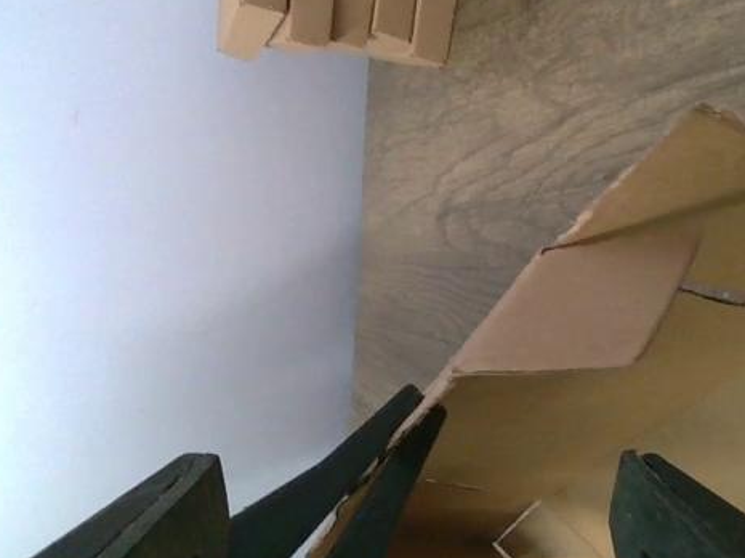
Which direction, up or down in its own view, must the hand go to point right at the paper box at (305, 31)?
Nudge it up.
How far must the arm move sideways so the gripper is aligned with the paper box at (305, 31)?
84 mm to the left or so.
the depth at the paper box at (305, 31)?
The camera is 454 mm from the paper box at (305, 31).
